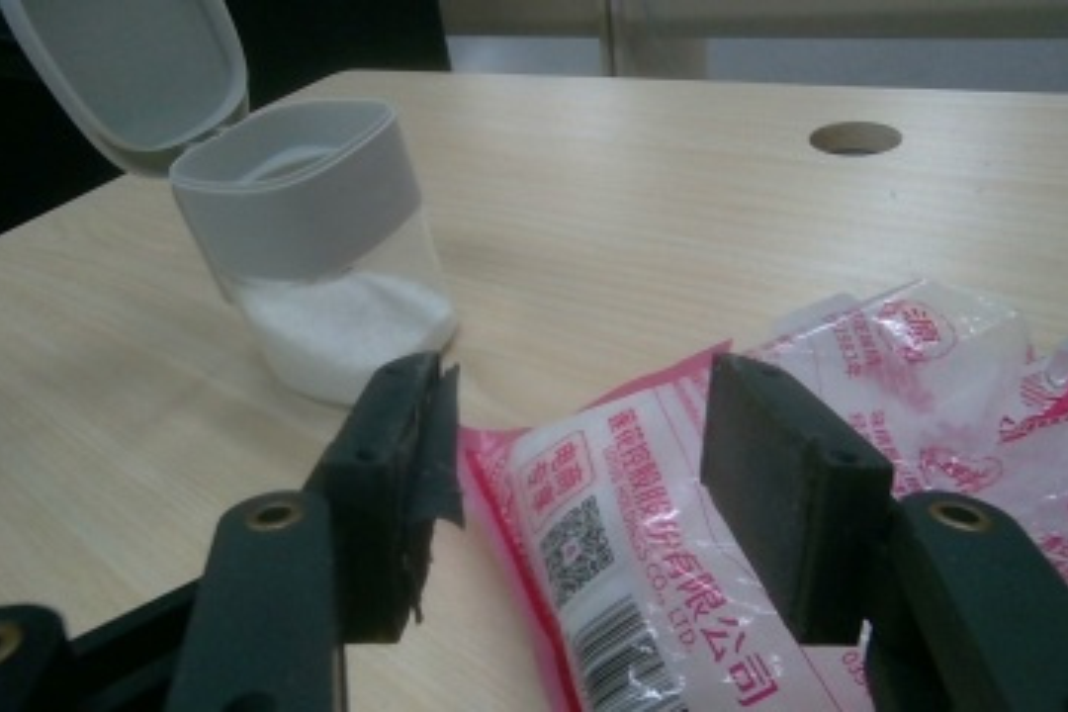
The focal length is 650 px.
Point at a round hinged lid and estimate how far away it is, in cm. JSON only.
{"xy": [137, 60], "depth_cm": 23.4}
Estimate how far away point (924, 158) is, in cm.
34.9
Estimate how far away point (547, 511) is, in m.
0.17
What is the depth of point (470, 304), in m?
0.32
